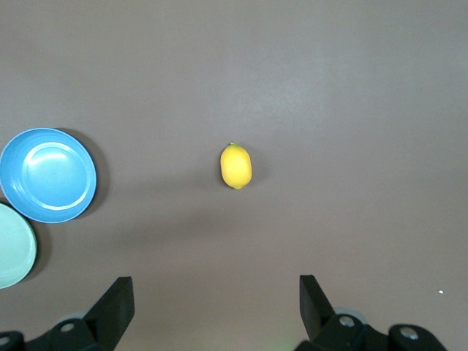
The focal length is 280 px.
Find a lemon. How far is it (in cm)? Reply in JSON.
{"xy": [236, 166], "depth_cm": 54.4}
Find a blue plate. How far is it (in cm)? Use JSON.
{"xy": [47, 171], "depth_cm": 59.6}
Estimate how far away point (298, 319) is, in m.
0.65
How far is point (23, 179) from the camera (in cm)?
59.6
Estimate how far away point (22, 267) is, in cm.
62.2
